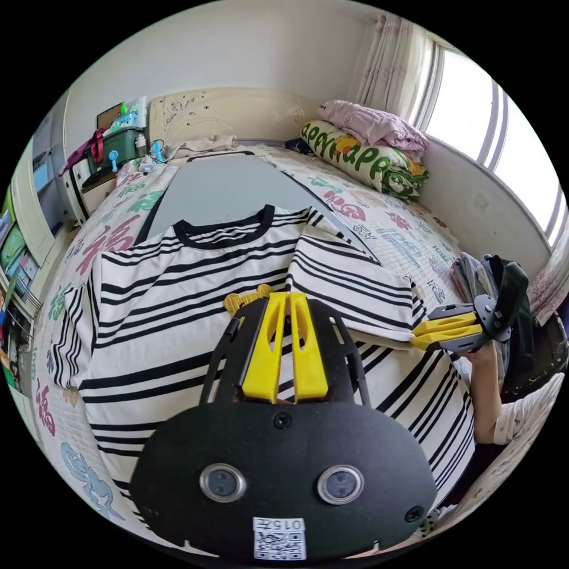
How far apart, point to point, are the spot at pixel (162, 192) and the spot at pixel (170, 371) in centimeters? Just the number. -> 73.1
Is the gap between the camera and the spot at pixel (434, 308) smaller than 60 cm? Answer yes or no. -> yes
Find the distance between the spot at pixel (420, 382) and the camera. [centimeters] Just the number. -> 20.6
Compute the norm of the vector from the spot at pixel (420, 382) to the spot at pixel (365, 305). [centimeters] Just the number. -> 17.9
